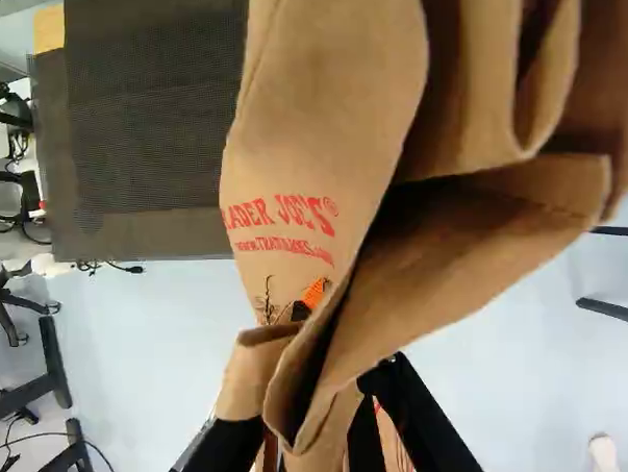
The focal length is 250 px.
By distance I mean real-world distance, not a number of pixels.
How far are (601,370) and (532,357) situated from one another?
0.32m

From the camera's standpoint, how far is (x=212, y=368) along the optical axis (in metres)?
1.36

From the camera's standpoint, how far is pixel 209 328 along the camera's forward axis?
1.35m

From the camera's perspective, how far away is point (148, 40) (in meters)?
0.58

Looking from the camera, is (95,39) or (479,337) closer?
(95,39)

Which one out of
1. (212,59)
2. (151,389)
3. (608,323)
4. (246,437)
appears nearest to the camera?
(246,437)

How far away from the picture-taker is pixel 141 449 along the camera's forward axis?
1495 mm

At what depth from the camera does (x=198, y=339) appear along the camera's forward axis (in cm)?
136.6

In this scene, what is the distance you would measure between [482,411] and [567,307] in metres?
0.62

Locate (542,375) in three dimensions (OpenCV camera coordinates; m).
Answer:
(1.064, 0.651, 1.029)

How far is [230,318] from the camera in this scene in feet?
4.34

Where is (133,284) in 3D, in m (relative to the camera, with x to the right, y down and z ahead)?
(-0.984, 0.272, 1.415)

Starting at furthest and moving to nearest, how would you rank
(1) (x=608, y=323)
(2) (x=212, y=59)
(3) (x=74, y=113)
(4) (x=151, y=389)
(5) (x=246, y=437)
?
(4) (x=151, y=389) > (1) (x=608, y=323) > (3) (x=74, y=113) > (2) (x=212, y=59) > (5) (x=246, y=437)

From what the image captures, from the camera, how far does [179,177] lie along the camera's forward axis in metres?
0.59

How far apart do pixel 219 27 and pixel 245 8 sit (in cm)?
6.7

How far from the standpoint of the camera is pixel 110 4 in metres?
0.59

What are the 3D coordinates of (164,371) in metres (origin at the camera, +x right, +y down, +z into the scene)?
(-0.850, 0.771, 1.421)

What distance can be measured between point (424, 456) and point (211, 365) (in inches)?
60.83

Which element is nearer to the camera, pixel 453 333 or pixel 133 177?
pixel 133 177

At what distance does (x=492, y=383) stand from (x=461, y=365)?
0.555 ft

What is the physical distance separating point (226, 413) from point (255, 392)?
0.043 feet

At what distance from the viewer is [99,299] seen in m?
1.46
